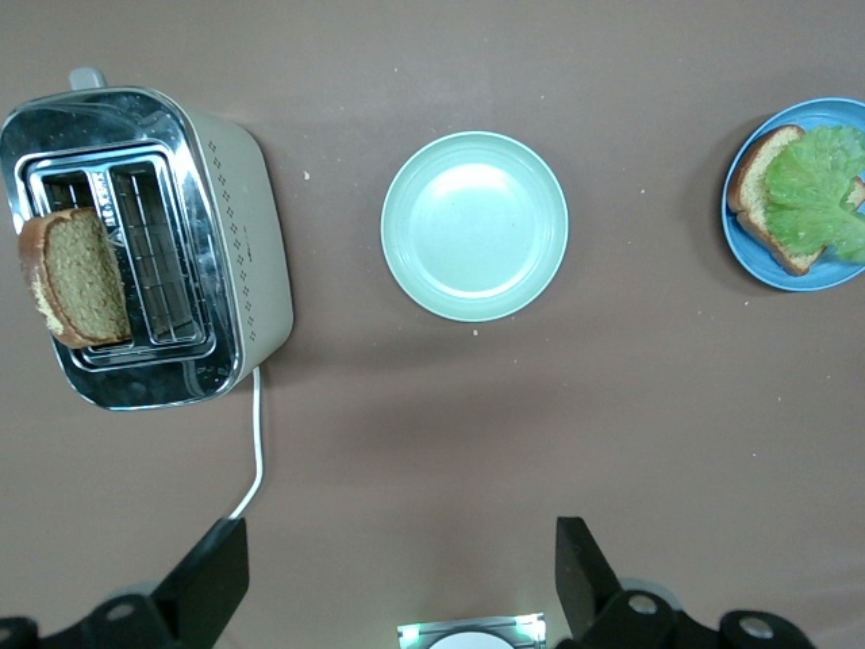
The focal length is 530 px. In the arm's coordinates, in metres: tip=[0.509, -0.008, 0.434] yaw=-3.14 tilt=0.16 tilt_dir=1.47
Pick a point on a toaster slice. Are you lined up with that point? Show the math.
Toaster slice: at (68, 257)
Going straight down, the gripper lands at: (434, 290)
Offset right in the image ≈ -0.264 m
Offset up in the image ≈ 0.062 m
Image right, in the arm's axes = (cos(yaw), sin(yaw)) = (cos(-3.14), sin(-3.14)) = (-1.000, -0.002)
Image up, in the arm's axes = (-sin(yaw), cos(yaw)) = (0.002, -1.000)
Move = offset right · image right + offset up · image up = -0.264 · (-1.000, -0.002) + 0.062 · (0.002, -1.000) = (0.264, -0.061) m
Goal = tip + move = (0.509, -0.008) + (0.264, -0.061) = (0.773, -0.069) m
Distance to move = √(0.264² + (-0.061)²) = 0.271 m
Lined up (within 0.02 m)? 0.271 ≥ 0.02, so no
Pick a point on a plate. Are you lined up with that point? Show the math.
Plate: at (476, 210)
Going straight down, the gripper lands at: (434, 290)
Offset right in the image ≈ 0.047 m
Offset up in the image ≈ 0.086 m
Image right, in the arm's axes = (cos(yaw), sin(yaw)) = (cos(-3.14), sin(-3.14)) = (-1.000, -0.002)
Image up, in the arm's axes = (-sin(yaw), cos(yaw)) = (0.002, -1.000)
Move = offset right · image right + offset up · image up = 0.047 · (-1.000, -0.002) + 0.086 · (0.002, -1.000) = (-0.047, -0.086) m
Goal = tip + move = (0.509, -0.008) + (-0.047, -0.086) = (0.462, -0.094) m
Distance to move = √((-0.047)² + (-0.086)²) = 0.098 m
Lined up (within 0.02 m)? 0.098 ≥ 0.02, so no
